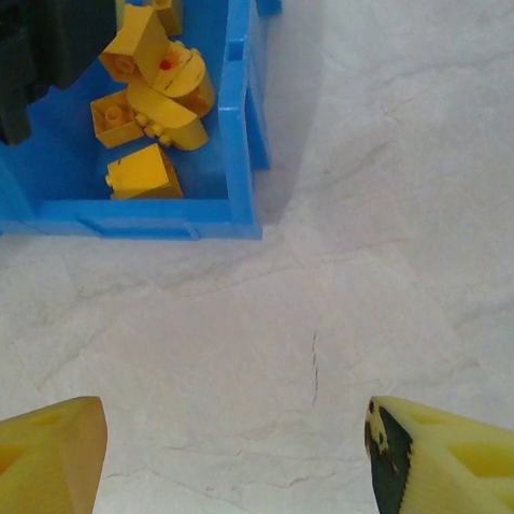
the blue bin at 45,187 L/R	left
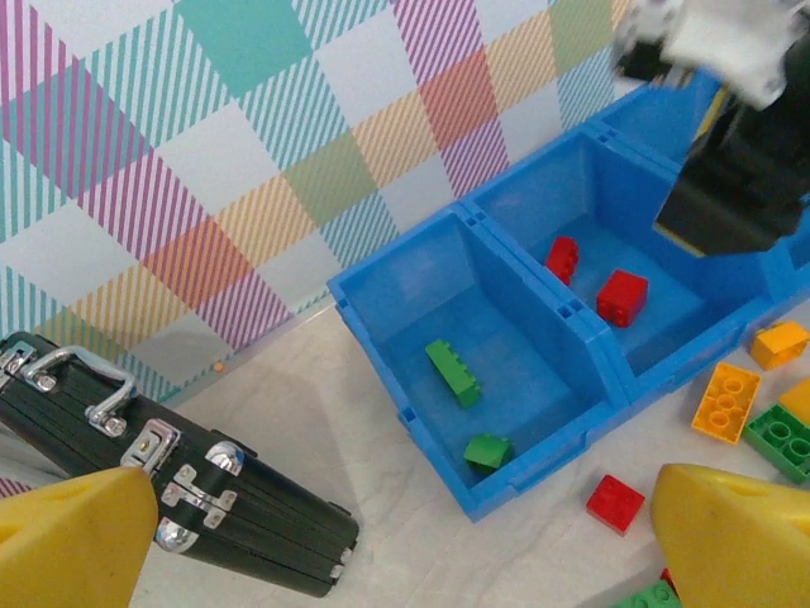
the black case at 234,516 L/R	left
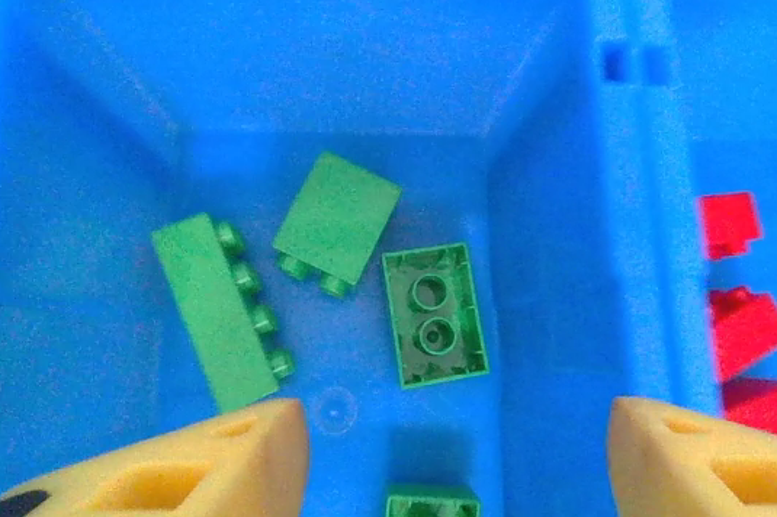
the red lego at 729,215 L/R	right
